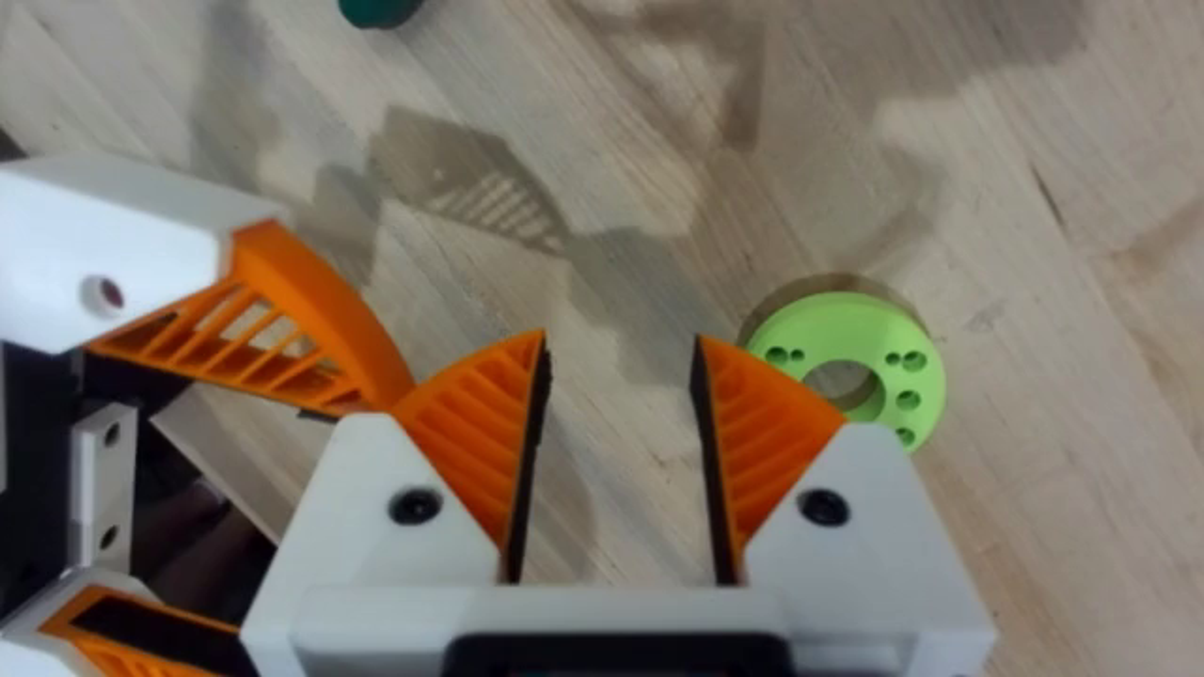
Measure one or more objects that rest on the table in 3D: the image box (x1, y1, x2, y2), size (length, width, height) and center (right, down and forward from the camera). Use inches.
- lime green plastic ring: [747, 291, 946, 453], [3.6, 2.0, 0.8], [4.6, 0.2, 12.2] in

